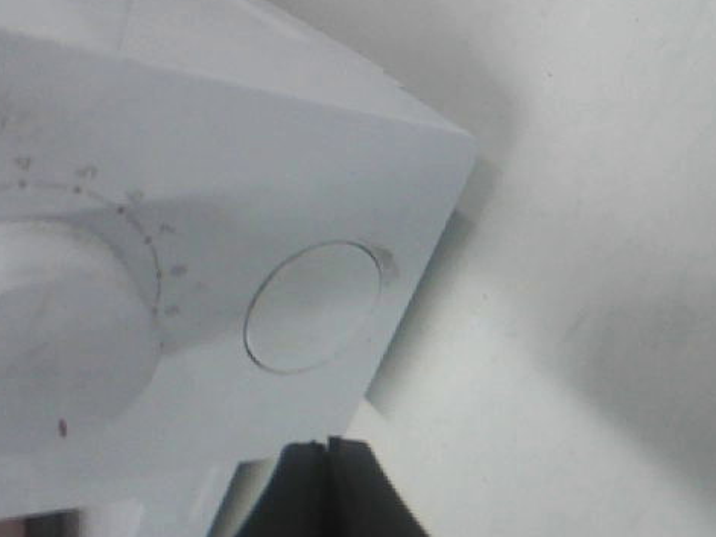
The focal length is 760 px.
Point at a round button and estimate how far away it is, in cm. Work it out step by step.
Pixel: (312, 306)
Edge pixels: (256, 363), (368, 251)
Apparent size = √((368 - 256)² + (363 - 251)²) = 158 px
Real size ≈ 3.4 cm
Distance from the camera = focal length × real size / apparent size = 760 × 3.4 / 158 = 16.4 cm
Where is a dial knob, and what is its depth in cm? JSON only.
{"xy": [35, 332], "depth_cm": 11.1}
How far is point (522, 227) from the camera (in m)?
0.17
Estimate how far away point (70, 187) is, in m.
0.12
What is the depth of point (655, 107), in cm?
15.1
